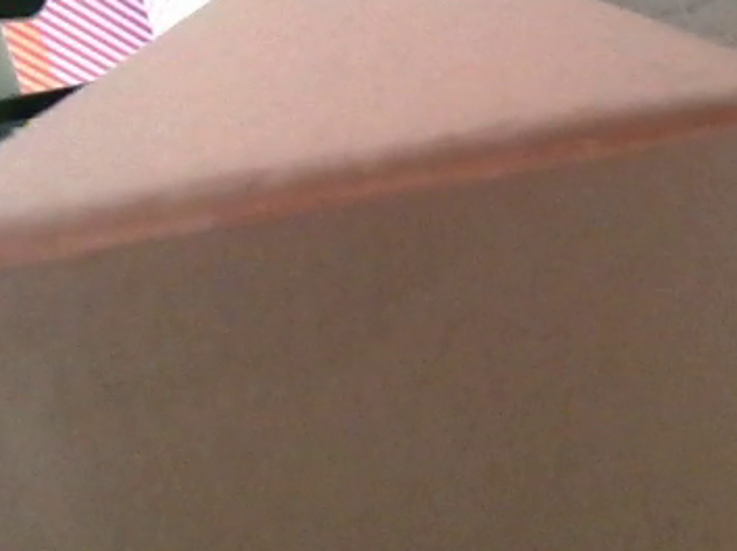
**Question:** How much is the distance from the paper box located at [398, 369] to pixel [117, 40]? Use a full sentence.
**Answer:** The 3D distance between the paper box located at [398, 369] and pixel [117, 40] comes to 68.6 cm.

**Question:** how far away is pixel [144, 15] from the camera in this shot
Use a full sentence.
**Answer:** Pixel [144, 15] appears at a camera distance of 67.6 cm.

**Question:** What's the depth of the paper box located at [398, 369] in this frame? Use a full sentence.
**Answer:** The camera depth at the paper box located at [398, 369] is 5.0 cm.

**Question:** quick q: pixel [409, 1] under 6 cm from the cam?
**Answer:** Nope.

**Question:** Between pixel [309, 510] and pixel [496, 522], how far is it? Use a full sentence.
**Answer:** The actual distance between pixel [496, 522] and pixel [309, 510] is close to 1.2 cm.

